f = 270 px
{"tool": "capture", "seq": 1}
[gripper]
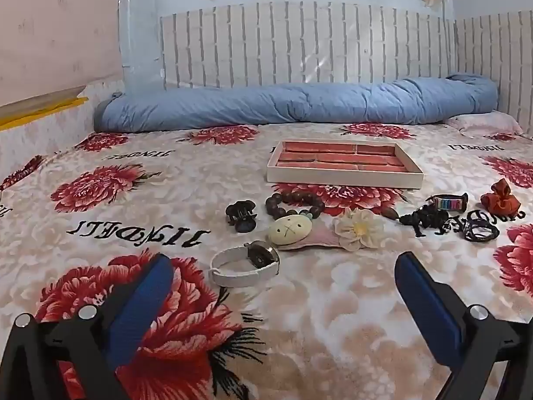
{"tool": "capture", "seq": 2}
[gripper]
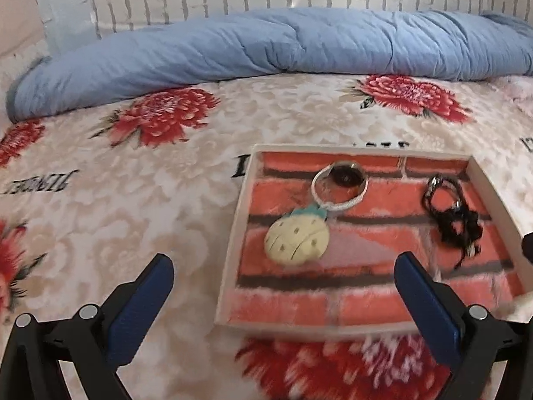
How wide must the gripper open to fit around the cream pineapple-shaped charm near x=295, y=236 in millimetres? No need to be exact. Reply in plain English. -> Something like 63 millimeters.
